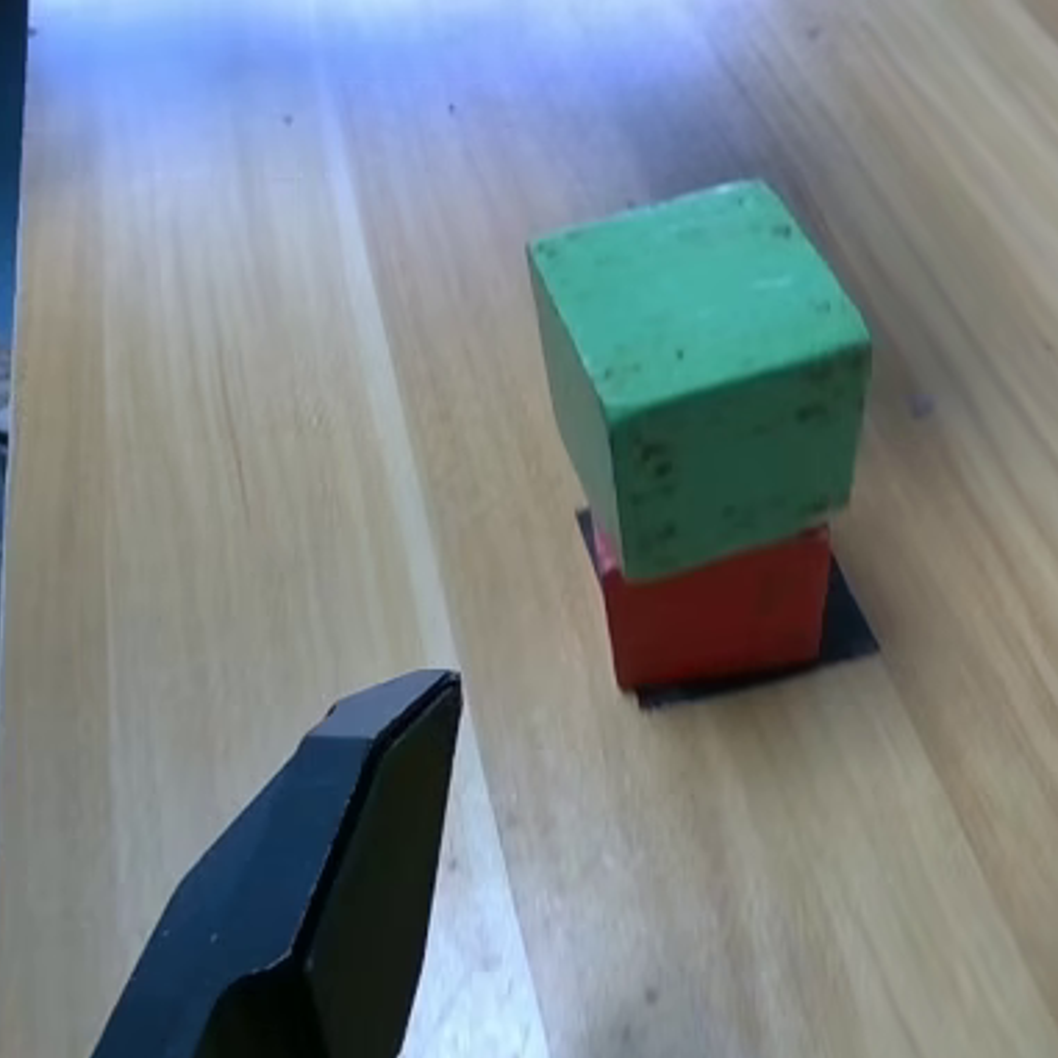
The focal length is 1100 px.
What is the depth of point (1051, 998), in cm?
17.9
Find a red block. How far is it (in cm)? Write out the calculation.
Position in the image: (723, 615)
Endpoints: (605, 604), (824, 615)
Span in pixels = √((824 − 605)² + (615 − 604)²) = 219 px
Physical span ≈ 4.2 cm
Distance = focal length × physical span ÷ span in pixels = 1100 × 4.2 ÷ 219 = 21.1 cm
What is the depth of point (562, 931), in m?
0.190
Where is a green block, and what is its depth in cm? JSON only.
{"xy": [701, 384], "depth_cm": 14.8}
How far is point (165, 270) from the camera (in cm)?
29.7
